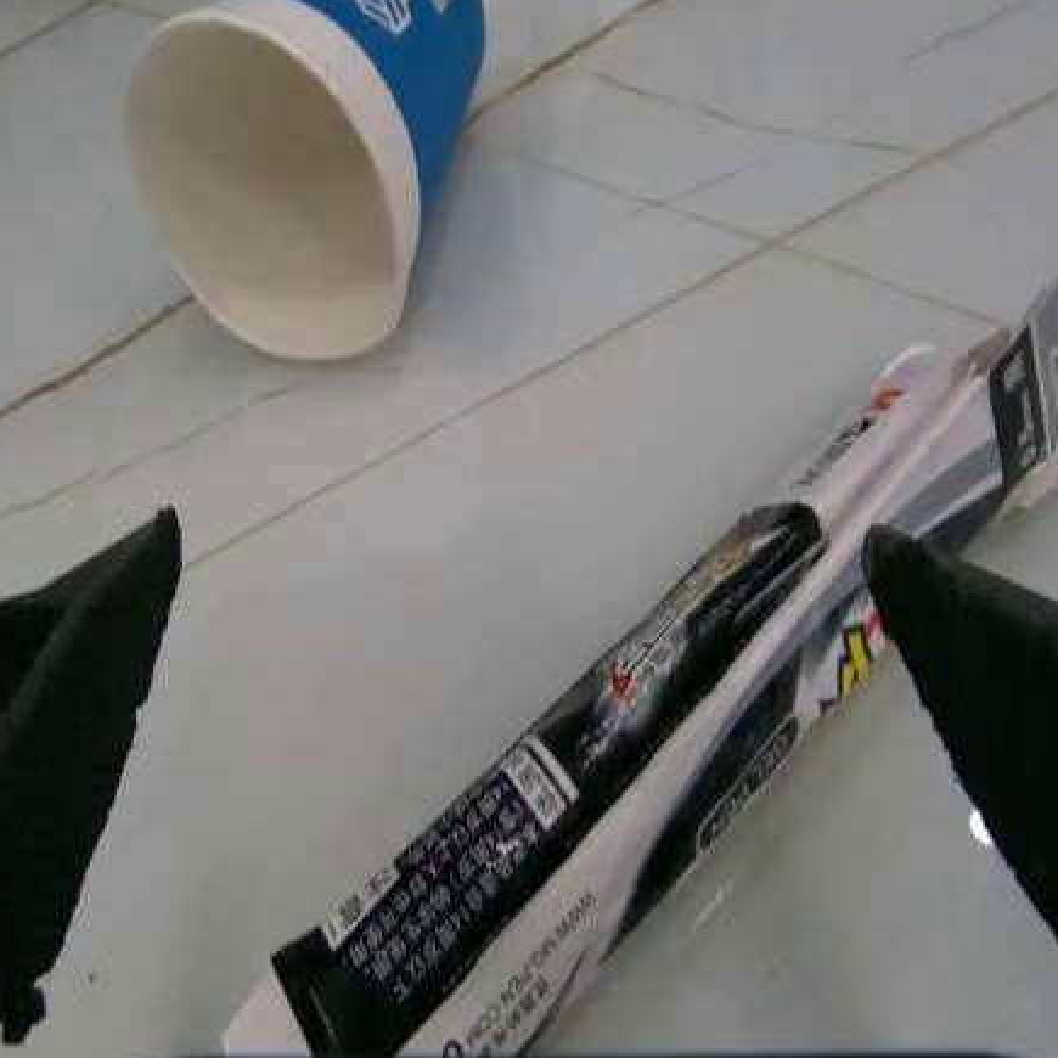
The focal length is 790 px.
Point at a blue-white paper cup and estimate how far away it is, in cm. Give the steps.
Pixel: (293, 115)
Edge pixels: (135, 71), (445, 171)
Apparent span = sqrt((445 - 135)**2 + (171 - 71)**2) = 326 px
True span ~ 9.2 cm
Depth = focal length * true span / apparent span = 790 * 9.2 / 326 = 22.3 cm
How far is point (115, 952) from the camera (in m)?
0.181
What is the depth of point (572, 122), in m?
0.293
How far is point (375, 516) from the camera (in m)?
0.225
